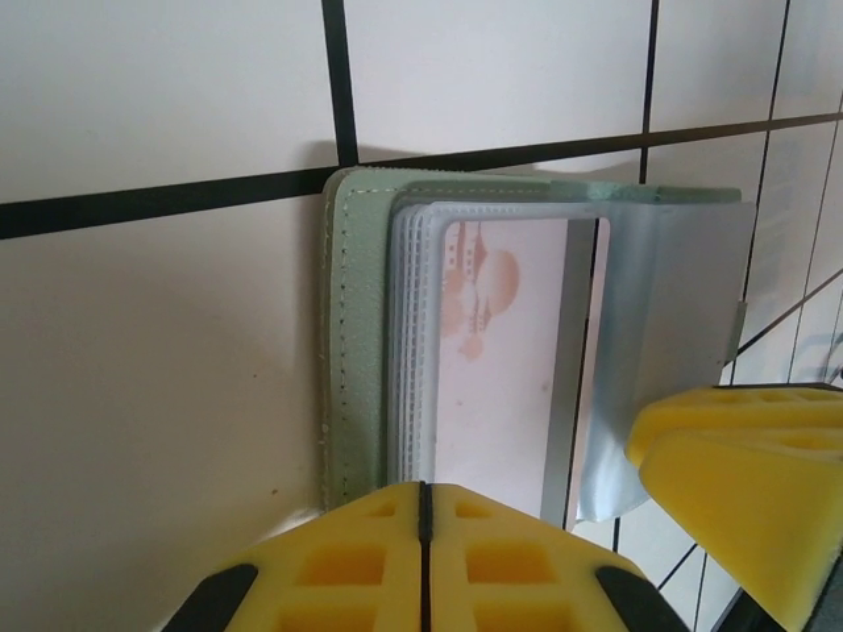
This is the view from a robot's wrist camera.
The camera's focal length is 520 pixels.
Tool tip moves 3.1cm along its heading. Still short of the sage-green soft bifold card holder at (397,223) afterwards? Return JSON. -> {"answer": false}
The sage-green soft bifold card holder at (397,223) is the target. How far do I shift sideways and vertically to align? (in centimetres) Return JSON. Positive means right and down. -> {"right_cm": -0.5, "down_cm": -4.8}
